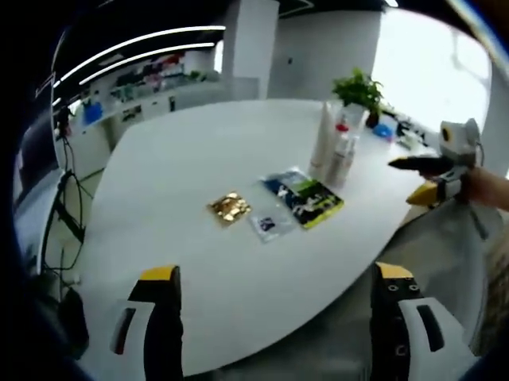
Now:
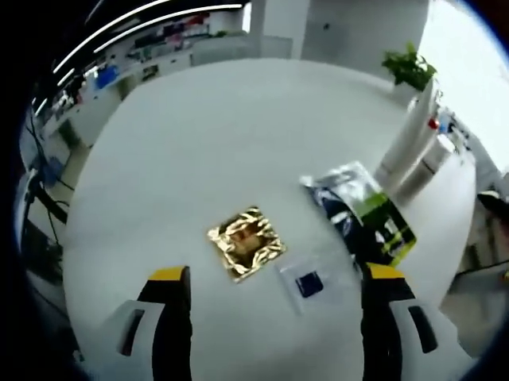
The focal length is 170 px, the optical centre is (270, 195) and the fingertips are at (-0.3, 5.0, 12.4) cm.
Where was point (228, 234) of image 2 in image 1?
[219, 205]
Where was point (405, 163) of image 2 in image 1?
[325, 158]
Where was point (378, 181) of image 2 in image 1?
[310, 175]
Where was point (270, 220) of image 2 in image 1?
[243, 197]
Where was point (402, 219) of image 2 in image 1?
[330, 192]
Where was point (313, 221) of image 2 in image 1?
[269, 198]
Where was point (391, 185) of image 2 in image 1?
[321, 175]
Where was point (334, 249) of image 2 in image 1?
[282, 209]
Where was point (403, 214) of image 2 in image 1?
[332, 190]
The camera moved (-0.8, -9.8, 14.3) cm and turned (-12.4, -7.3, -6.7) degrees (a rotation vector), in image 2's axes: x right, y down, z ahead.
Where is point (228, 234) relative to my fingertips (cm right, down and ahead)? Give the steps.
Same point in image 1: (219, 205)
Lens distortion: small
With the camera's turn undone = (219, 205) rotated by (12.4, 7.3, 6.7) degrees = (243, 164)
Parallax in y = 164 - 234 = -70 px
Pixels from centre = 164 - 195 = -31 px
Depth = (focal length × move down - pixels from centre × move ahead) / parallax = (170 × (-9.8) - (-31) × 14.3) / (-70) = (-1666 - (-443.3)) / (-70) = -1222.7 / (-70) = 17.5 cm
Right of the camera ≈ -4.6 cm
Down from the camera ≈ 4.3 cm
Offset = (right, down, depth) - fingertips = (-4.6, 4.3, 17.5) - (-0.3, 5.0, 12.4) = (-4.3, -0.7, 5.1) cm
If I closed now, would that point be between the fingertips? no
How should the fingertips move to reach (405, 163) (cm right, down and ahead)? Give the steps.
Same point in image 1: (325, 158)
Lens distortion: too large to triangulate
Depth ≈ 17.8 cm
Right of the camera ≈ 18.7 cm
Down from the camera ≈ -4.4 cm
Offset = (right, down, depth) - fingertips = (18.7, -4.4, 17.8) - (-0.3, 5.0, 12.4) = (19.0, -9.4, 5.4) cm
If I closed now, would that point be between the fingertips? no
